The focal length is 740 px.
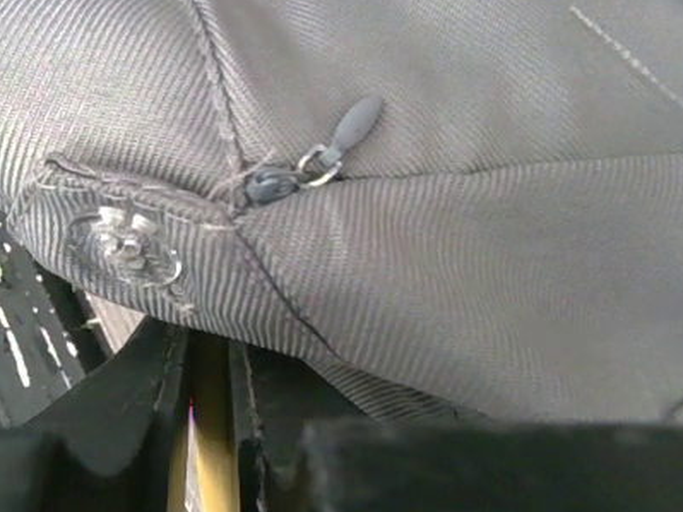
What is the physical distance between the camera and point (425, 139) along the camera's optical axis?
0.448ft

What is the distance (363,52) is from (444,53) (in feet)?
0.053

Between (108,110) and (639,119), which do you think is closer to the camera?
(108,110)

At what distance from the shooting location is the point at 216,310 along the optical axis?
11.7 cm

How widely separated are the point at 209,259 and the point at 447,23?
0.224ft

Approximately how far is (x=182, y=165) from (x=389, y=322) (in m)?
0.044

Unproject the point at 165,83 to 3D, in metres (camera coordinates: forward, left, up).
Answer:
(0.113, 0.028, 0.027)

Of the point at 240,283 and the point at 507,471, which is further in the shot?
the point at 240,283

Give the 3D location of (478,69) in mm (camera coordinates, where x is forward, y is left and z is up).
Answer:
(144, -25, 35)

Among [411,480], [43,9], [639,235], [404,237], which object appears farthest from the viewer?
[639,235]

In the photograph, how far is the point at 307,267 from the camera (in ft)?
0.392

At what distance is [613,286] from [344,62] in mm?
73

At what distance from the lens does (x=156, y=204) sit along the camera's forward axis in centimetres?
11.0

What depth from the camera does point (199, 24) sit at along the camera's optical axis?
11.8 cm

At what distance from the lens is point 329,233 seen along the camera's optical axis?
122 mm

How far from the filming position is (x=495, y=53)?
14.6cm

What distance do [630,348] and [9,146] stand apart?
0.437 ft

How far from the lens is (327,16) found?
0.137 m

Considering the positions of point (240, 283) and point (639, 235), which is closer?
point (240, 283)

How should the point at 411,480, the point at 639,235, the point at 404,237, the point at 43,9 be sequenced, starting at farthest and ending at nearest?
the point at 639,235
the point at 404,237
the point at 43,9
the point at 411,480

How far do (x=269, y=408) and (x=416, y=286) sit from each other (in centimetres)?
5.1

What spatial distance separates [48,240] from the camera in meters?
0.110

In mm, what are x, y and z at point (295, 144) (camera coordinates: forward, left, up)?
(121, 8, 18)
